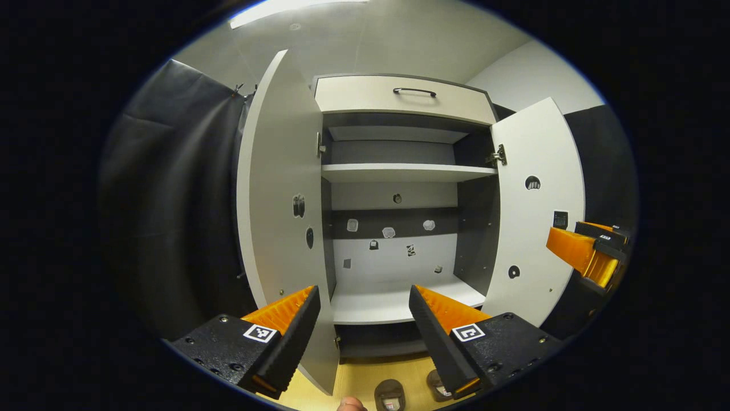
From the camera, how far is the spot at column 226, row 150? (in mm) Just the number.
=> 624
Determine whether the spot at column 481, row 317 or the spot at column 454, row 137 is closer to the camera.
=> spot at column 481, row 317
Now find how far the spot at column 270, row 111 is from the spot at column 224, row 203. (in mm) Just the number.
=> 720
Find the depth of the spot at column 428, row 227. (in mm) Just the number.
=> 669
What's the additional depth of the spot at column 224, row 203 compared with the spot at column 482, row 322? (in mm) Just the number.
=> 570
Not the pixel distance, the real one: how far is the spot at column 428, row 227 from the spot at column 454, row 137? (in mm) Just the number.
=> 396
please estimate depth for the spot at column 270, row 111
(in mm) Just the number.
=> 146
If I drew a straight line from the spot at column 482, row 322 to the spot at column 226, row 150, how long would it be? (in mm) Just the number.
=> 973
